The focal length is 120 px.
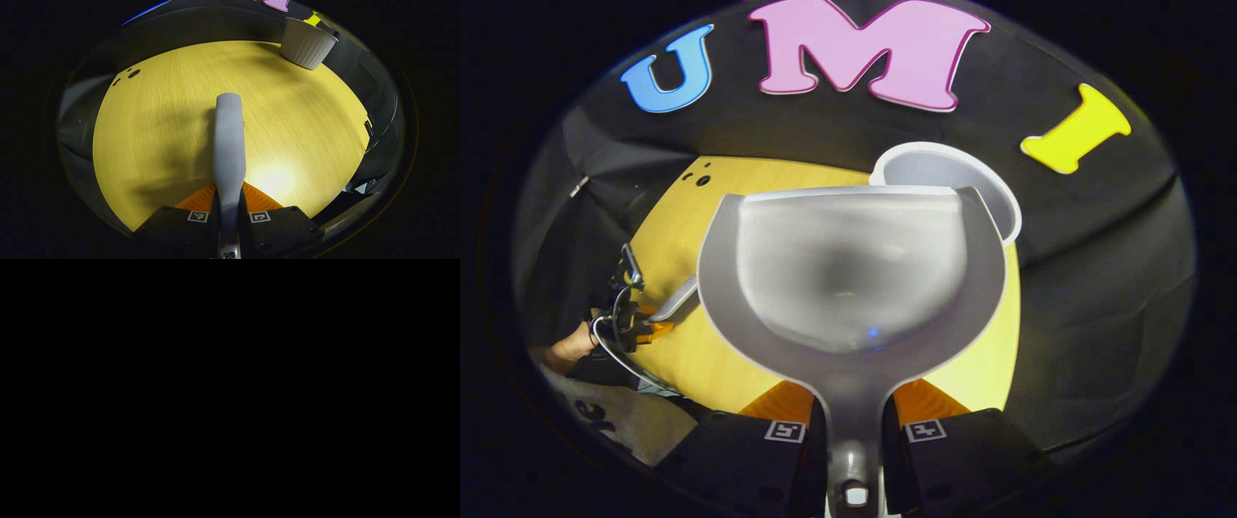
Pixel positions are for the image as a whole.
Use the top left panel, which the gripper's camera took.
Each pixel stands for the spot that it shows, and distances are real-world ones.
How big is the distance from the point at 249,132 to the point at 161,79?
0.884 feet

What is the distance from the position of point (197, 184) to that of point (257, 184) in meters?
0.093

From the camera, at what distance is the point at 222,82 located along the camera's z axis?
0.776 ft

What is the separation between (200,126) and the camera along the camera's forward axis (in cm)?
18.9

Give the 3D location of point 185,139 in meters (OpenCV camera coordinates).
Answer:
(-0.074, 0.014, 0.178)

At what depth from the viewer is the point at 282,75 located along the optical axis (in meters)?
0.268

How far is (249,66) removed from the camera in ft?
0.899

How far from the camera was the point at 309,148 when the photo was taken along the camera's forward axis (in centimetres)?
18.4

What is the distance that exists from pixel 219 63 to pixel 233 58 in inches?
2.26

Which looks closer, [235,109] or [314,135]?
[235,109]

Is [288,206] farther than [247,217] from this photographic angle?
Yes

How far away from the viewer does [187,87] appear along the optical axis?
0.225 m

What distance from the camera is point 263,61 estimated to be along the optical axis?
0.296m

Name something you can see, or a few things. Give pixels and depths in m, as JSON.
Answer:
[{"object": "desk", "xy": [151, 136], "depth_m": 0.175}, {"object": "broom", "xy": [228, 144], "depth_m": 0.124}]

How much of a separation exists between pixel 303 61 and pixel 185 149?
19.59 inches

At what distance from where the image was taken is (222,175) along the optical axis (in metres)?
0.113

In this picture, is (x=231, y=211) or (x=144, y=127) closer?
(x=231, y=211)

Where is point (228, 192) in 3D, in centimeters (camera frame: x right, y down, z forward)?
(-0.1, 7.3, 10.6)
